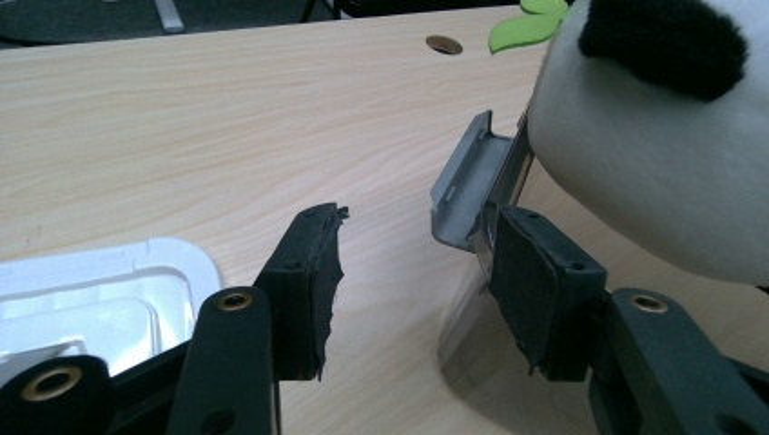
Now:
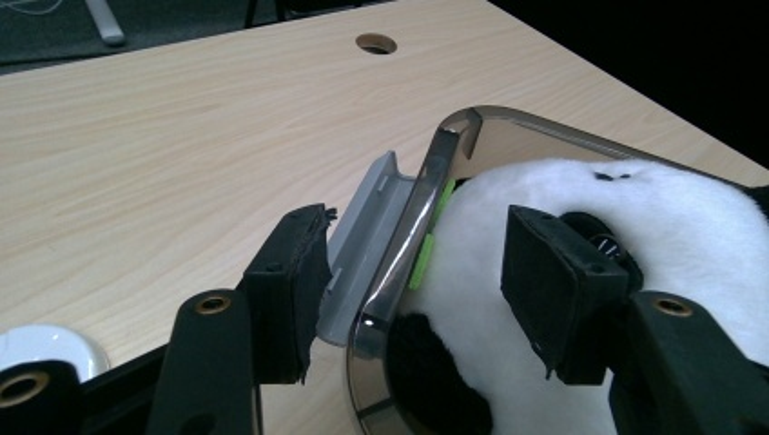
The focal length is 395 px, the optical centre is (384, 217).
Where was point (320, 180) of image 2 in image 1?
[397, 154]
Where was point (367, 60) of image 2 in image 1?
[436, 58]
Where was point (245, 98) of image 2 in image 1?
[330, 79]
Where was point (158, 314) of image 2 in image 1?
[262, 246]
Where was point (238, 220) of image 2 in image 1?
[327, 178]
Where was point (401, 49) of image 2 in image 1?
[466, 52]
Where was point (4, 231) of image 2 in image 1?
[135, 164]
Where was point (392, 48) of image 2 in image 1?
[457, 50]
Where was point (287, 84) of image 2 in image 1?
[366, 71]
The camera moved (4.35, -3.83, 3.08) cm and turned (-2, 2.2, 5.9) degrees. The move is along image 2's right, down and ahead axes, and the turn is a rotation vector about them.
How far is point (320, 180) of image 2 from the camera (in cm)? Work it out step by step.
Match in image 1: (397, 154)
Lens distortion: small
Without the rotation = (397, 154) rotated by (2, -2.2, -5.9) degrees = (375, 140)
Shift in x = 375 − 320 = 55 px
Pixels from centre = 375 − 384 = -9 px
Depth = (focal length × move right − pixels from centre × move ahead) / shift = (395 × 4.35 − (-9) × 3.08) / 55 = (1718.25 − (-27.72)) / 55 = 1745.97 / 55 = 31.7 cm
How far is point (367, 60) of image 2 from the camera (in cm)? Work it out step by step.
Match in image 1: (436, 58)
Lens distortion: small
Without the rotation = (436, 58) rotated by (2, -2.2, -5.9) degrees = (404, 39)
Shift in x = 404 − 367 = 37 px
Pixels from centre = 404 − 384 = 20 px
Depth = (focal length × move right − pixels from centre × move ahead) / shift = (395 × 4.35 − 20 × 3.08) / 37 = (1718.25 − 61.6) / 37 = 1656.65 / 37 = 44.8 cm
